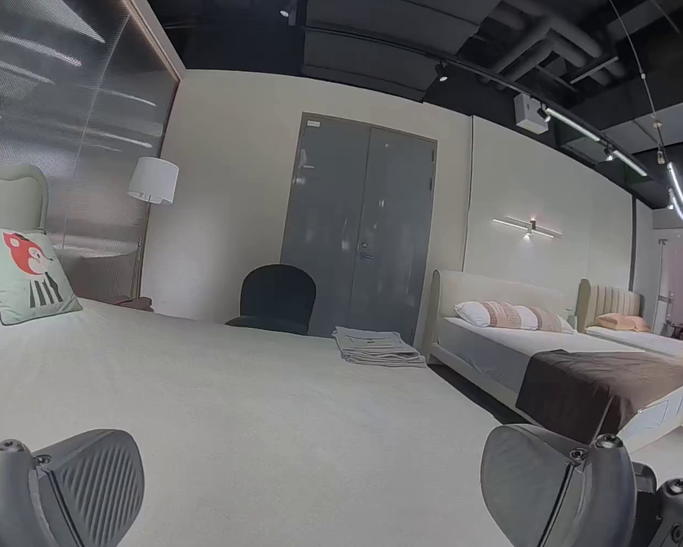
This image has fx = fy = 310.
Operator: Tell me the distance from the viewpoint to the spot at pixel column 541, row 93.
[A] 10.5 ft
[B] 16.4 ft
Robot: [A]
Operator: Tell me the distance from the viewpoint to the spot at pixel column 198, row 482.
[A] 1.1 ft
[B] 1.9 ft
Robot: [A]
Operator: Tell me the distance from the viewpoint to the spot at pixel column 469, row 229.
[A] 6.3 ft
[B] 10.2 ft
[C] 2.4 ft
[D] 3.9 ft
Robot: [B]
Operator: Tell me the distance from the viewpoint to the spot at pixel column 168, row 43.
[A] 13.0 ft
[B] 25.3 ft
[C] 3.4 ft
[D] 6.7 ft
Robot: [D]
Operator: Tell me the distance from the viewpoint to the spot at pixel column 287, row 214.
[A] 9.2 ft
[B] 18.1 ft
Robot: [A]
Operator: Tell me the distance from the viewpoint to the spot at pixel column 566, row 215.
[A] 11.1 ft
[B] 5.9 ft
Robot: [A]
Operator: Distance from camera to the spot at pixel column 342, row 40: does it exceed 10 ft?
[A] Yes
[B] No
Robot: [B]
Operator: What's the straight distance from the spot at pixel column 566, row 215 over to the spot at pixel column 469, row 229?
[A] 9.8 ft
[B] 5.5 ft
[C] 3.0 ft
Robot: [B]
